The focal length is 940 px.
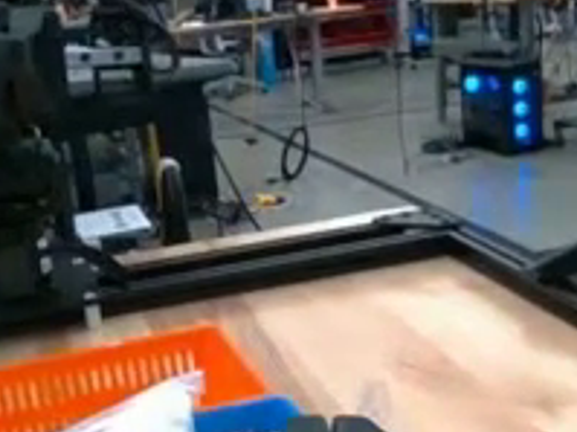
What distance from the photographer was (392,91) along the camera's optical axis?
17.980 ft

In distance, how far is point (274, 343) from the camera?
2.161 feet

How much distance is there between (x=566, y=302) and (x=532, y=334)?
0.040m

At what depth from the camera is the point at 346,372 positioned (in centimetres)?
60.3

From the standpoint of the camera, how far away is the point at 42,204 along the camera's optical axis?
2.392 feet

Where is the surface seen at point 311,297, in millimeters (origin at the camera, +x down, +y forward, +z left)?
(65, 746, -17)

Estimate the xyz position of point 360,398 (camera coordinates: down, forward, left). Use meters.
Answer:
(0.110, 0.564, -0.043)

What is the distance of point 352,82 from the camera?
5.492 meters

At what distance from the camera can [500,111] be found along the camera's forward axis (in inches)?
188.56

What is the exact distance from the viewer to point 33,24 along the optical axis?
1.779ft

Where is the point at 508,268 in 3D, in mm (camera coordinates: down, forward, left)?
(41, 731, -167)

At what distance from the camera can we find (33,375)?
20.33 inches

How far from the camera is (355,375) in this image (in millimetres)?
597
